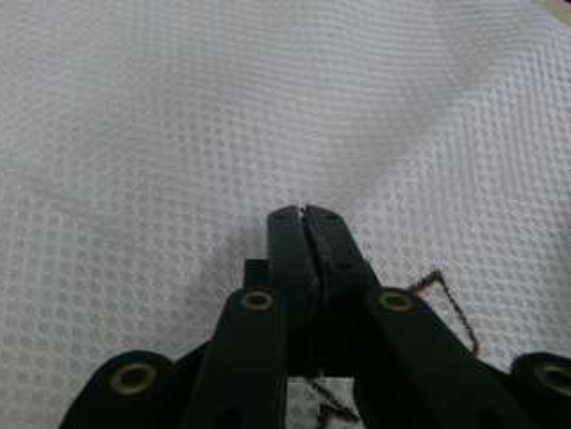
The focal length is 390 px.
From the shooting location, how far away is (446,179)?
13.6 centimetres

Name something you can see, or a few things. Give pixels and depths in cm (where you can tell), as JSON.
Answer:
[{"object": "mesh", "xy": [157, 134]}, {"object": "brown stitched emblem", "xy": [448, 299], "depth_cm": 11.9}]

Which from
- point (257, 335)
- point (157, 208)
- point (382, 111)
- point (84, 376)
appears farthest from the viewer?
point (382, 111)

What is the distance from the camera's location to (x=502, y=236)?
0.131 m

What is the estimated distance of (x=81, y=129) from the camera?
123 mm

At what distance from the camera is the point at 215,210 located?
0.119 m

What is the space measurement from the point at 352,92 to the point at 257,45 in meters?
0.040

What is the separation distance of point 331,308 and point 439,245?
64 mm

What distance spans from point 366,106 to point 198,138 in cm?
6.2

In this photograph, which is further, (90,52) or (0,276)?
(90,52)

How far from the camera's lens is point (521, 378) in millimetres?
57

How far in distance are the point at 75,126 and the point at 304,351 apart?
0.335ft

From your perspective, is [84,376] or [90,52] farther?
[90,52]

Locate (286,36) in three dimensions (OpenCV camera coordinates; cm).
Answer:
(0.0, -7.0, 15.2)

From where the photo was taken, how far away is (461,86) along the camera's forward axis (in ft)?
0.507

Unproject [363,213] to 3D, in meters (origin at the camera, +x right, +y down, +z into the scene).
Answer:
(0.025, 0.000, 0.126)

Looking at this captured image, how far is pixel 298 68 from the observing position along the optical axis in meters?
0.146

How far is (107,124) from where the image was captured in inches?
4.93
